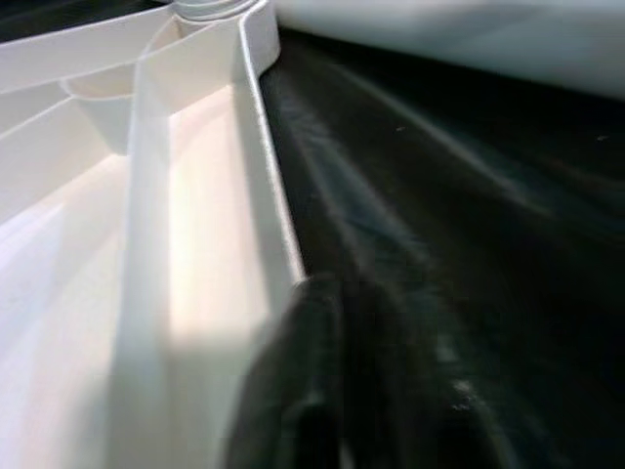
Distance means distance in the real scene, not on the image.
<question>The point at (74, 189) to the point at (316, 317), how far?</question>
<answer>7.7 inches</answer>
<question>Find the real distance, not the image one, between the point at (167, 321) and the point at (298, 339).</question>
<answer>3.6 inches</answer>
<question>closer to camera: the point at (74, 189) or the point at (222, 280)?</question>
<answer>the point at (222, 280)</answer>
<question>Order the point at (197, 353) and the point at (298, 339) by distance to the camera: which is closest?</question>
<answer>the point at (298, 339)</answer>
